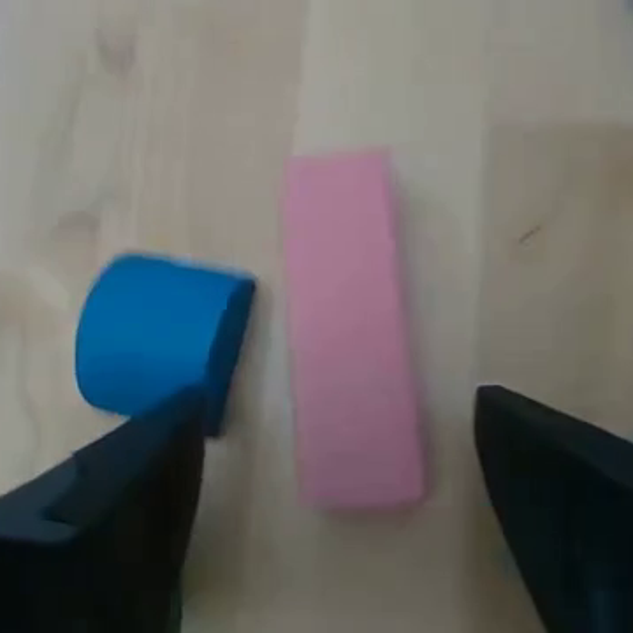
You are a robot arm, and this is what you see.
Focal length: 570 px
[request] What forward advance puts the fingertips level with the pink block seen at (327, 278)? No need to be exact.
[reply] 2 centimeters.
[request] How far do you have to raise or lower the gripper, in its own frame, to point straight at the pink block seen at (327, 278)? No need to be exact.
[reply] 2 centimeters up.
